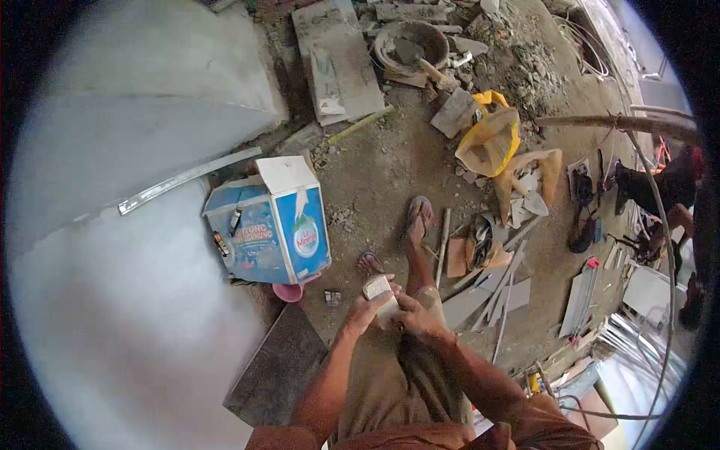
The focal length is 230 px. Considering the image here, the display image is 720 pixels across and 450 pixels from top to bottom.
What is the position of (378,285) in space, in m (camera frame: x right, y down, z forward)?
(0.043, 0.117, 0.501)

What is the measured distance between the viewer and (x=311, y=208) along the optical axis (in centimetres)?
84.0

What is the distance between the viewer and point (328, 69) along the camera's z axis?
0.703 meters

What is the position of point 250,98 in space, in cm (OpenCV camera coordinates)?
(-27.1, -33.5, 46.3)

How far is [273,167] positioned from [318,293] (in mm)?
682

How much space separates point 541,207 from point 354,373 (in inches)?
38.32

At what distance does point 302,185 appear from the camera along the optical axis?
777 millimetres

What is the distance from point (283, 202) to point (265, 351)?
2.160ft

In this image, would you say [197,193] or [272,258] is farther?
[197,193]

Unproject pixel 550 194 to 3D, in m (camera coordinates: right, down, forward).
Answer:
(0.913, -0.181, 0.804)

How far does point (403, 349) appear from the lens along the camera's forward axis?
0.501 meters

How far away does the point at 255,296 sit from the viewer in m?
0.964

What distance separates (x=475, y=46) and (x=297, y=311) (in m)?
1.472

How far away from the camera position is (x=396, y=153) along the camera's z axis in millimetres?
867

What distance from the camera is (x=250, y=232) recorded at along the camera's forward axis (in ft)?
2.281

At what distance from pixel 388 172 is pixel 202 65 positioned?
0.750 m

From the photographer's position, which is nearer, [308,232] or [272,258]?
[272,258]

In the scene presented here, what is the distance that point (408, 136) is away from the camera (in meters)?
0.836

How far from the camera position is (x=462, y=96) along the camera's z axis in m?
0.690

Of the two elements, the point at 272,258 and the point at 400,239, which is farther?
the point at 400,239

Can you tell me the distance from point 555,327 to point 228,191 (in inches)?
82.33
